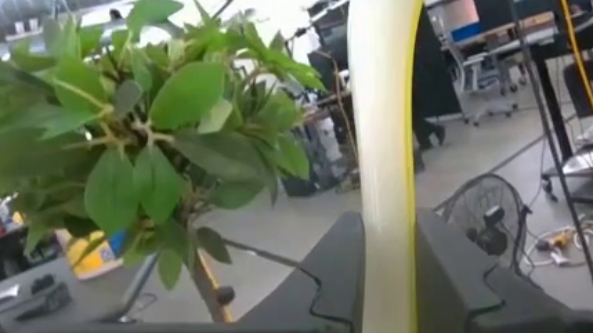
Which has the larger depth value, the point at (x=308, y=307) or the point at (x=487, y=29)?
Options: the point at (x=308, y=307) | the point at (x=487, y=29)
Answer: the point at (x=487, y=29)
What's the camera depth reading for the point at (x=456, y=112)?
Options: 917cm | 157cm | 509cm | 282cm
Answer: 509cm
Which object has the greater depth, the point at (x=451, y=55) or the point at (x=69, y=183)?
Options: the point at (x=69, y=183) | the point at (x=451, y=55)
Answer: the point at (x=451, y=55)
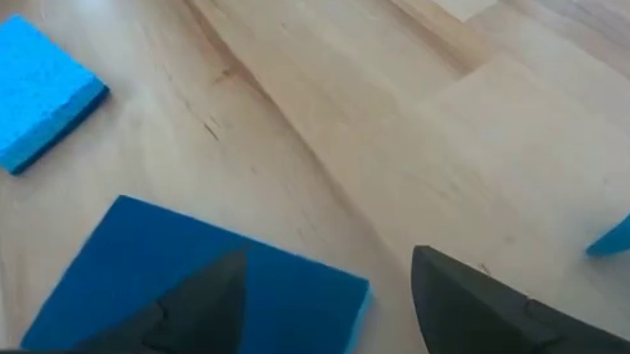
Which has the larger depth value, the point at (x=212, y=276) or the point at (x=520, y=17)?
Options: the point at (x=520, y=17) | the point at (x=212, y=276)
Answer: the point at (x=520, y=17)
What's the camera depth reading for the point at (x=398, y=140)?
Options: 6cm | 3cm | 10cm | 17cm
Answer: 17cm
Which object has the greater depth, the point at (x=548, y=250) or the point at (x=266, y=12)?
Options: the point at (x=266, y=12) | the point at (x=548, y=250)
Answer: the point at (x=266, y=12)
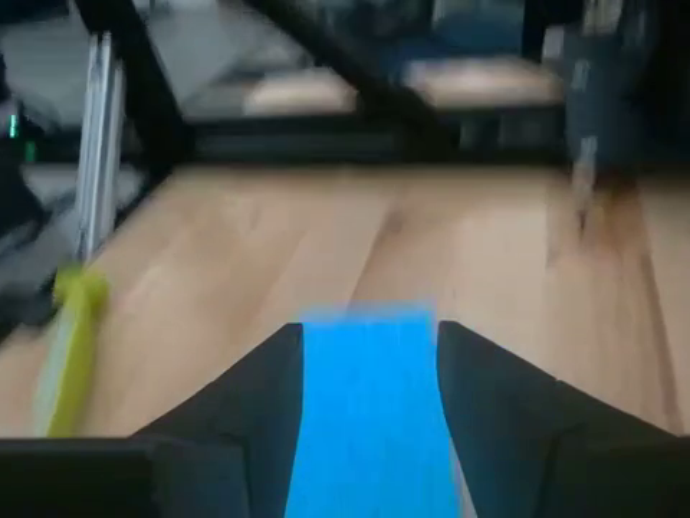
Which has the larger depth value, the point at (x=325, y=30) or the point at (x=259, y=153)?
Options: the point at (x=325, y=30) | the point at (x=259, y=153)
Answer: the point at (x=259, y=153)
What's the camera depth reading for the point at (x=686, y=133)?
Options: 26cm | 46cm
Answer: 26cm
Which object has the greater depth, the point at (x=240, y=253) or the point at (x=131, y=170)?
Options: the point at (x=131, y=170) | the point at (x=240, y=253)
Answer: the point at (x=131, y=170)
